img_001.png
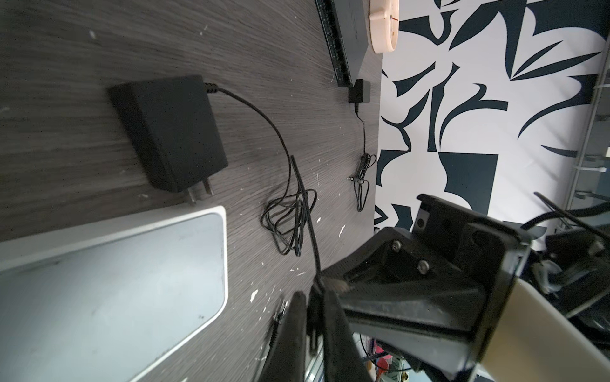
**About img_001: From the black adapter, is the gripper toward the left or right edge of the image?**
right

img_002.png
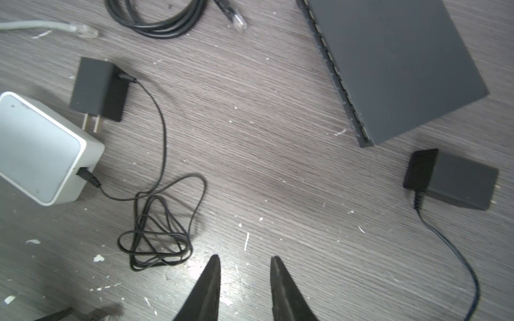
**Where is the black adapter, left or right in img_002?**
left

